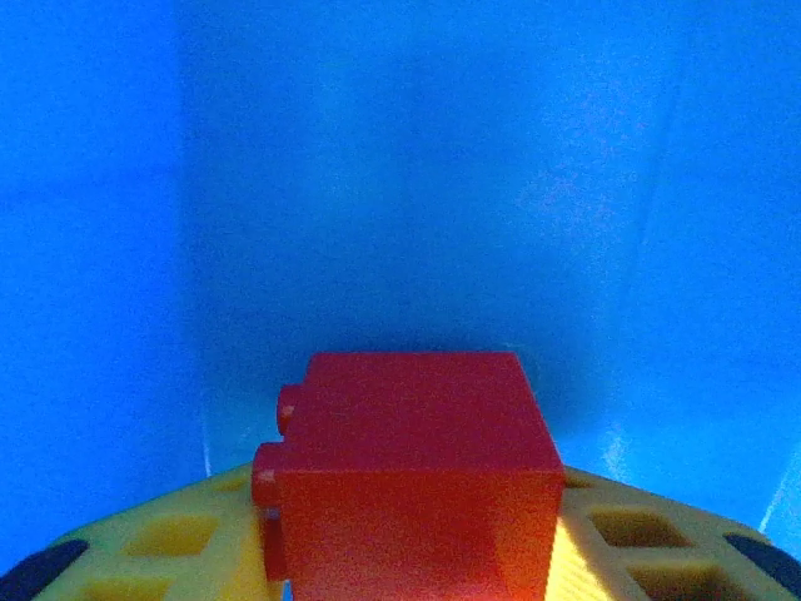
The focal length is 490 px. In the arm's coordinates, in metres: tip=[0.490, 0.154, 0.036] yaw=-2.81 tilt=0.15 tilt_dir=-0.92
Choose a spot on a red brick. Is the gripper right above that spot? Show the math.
Red brick: pixel (413, 470)
Spot straight below the gripper: (402, 487)
Gap right in the image ≈ 0.002 m
Gap up in the image ≈ 0.021 m
Image right, in the arm's axes = (cos(yaw), sin(yaw)) = (cos(-2.81), sin(-2.81)) = (-0.946, -0.326)
Image up, in the arm's axes = (-sin(yaw), cos(yaw)) = (0.326, -0.946)
Move = gap right × image right + gap up × image up = 0.002 × (-0.946, -0.326) + 0.021 × (0.326, -0.946) = (0.005, -0.021) m
New position = tip + move = (0.490, 0.154) + (0.005, -0.021) = (0.495, 0.133) m
Distance to move = √(0.005² + (-0.021)²) = 0.022 m
Lined up (within 0.02 m)? 0.022 ≥ 0.02, so no
